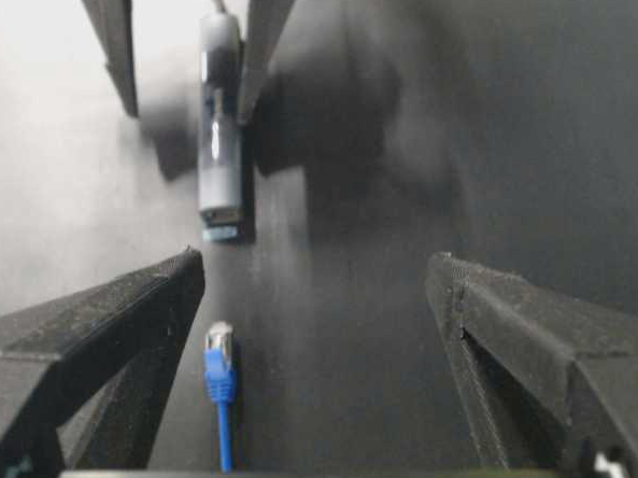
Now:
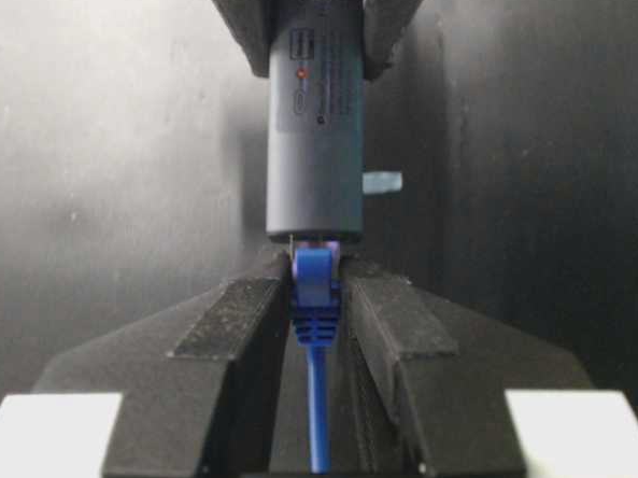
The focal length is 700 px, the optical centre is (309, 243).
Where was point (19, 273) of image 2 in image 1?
[2, 269]
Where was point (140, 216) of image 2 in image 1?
[80, 233]
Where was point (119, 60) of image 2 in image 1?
[68, 141]
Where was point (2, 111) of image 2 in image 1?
out of view
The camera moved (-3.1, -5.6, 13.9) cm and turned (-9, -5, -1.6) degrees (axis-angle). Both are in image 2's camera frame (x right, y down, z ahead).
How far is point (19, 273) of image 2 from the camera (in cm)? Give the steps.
Match in image 1: (2, 269)
Lens distortion: small
Without the rotation = (2, 269) rotated by (9, 5, 1.6) degrees = (71, 152)
Shift in y = 152 - 273 = -121 px
Pixels from centre = 152 - 243 = -91 px
Depth = (focal length * move down - pixels from centre * move ahead) / shift = (700 * (-5.6) - (-91) * 13.9) / (-121) = (-3920 - (-1264.9)) / (-121) = -2655.1 / (-121) = 21.9 cm
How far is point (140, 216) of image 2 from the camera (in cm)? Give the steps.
Match in image 1: (80, 233)
Lens distortion: small
Without the rotation = (80, 233) rotated by (9, 5, 1.6) degrees = (145, 118)
Shift in y = 118 - 216 = -98 px
Pixels from centre = 118 - 243 = -125 px
Depth = (focal length * move down - pixels from centre * move ahead) / shift = (700 * (-5.6) - (-125) * 13.9) / (-98) = (-3920 - (-1737.5)) / (-98) = -2182.5 / (-98) = 22.3 cm
